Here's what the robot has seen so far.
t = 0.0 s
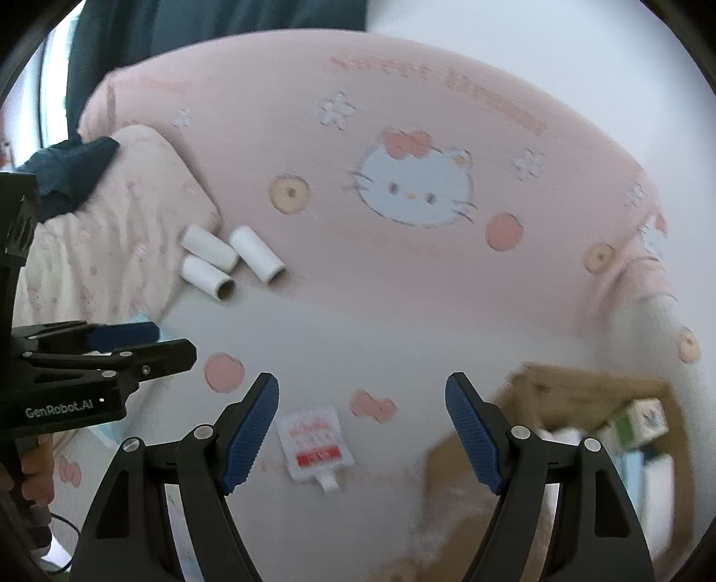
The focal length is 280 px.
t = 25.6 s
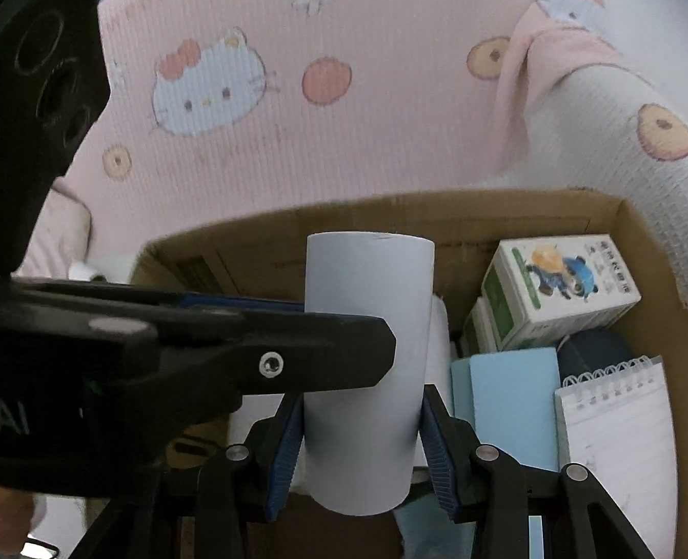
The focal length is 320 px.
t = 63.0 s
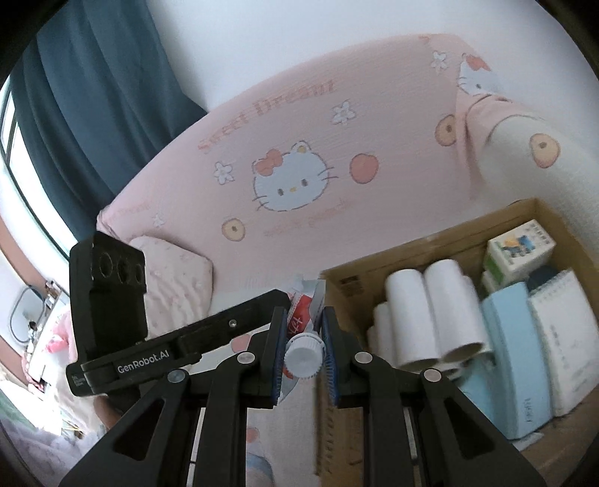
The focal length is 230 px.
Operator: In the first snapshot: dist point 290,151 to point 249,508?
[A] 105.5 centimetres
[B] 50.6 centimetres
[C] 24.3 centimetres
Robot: [B]
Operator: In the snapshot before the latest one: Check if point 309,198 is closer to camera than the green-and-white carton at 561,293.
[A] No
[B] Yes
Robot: [A]
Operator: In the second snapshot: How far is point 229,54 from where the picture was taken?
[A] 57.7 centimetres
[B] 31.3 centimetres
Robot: [B]
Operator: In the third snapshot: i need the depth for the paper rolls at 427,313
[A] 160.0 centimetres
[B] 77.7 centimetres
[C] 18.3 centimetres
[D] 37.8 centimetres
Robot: [C]
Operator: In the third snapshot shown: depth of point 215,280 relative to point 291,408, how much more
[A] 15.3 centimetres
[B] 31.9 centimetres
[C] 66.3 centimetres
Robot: [B]
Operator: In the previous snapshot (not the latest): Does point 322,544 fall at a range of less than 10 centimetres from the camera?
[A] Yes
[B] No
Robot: [B]
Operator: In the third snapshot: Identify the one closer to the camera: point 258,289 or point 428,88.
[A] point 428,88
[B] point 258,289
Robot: [A]
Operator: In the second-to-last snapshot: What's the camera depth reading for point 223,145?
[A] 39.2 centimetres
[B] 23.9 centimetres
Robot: [A]
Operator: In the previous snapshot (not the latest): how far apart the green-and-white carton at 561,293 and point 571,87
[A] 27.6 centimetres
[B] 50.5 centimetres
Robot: [A]
